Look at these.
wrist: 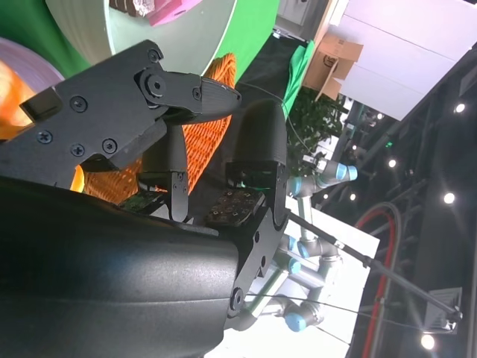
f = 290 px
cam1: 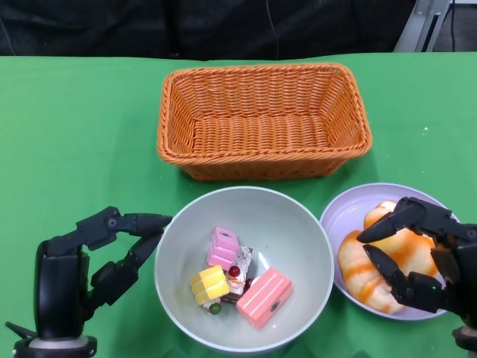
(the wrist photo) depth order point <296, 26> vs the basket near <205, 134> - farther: point <296, 26>
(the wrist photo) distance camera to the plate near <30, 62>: 0.7 ft
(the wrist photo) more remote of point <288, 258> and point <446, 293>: point <446, 293>
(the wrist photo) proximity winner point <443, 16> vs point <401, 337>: point <443, 16>
